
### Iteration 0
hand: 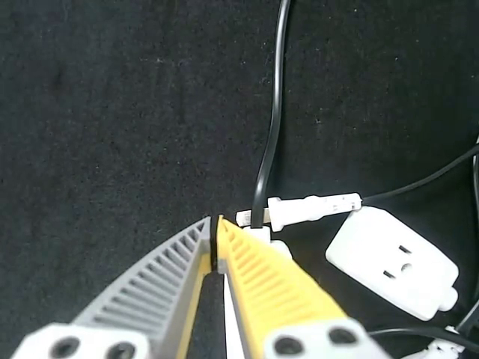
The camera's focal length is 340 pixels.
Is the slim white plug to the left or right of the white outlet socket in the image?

left

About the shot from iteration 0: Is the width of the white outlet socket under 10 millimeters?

no


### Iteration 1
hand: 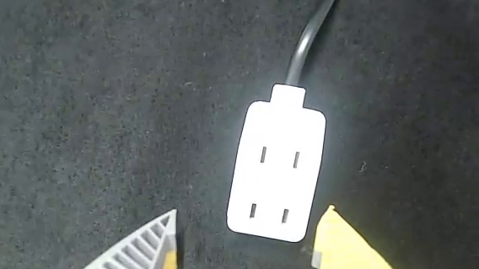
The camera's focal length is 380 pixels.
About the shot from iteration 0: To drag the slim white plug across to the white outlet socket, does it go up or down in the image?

down

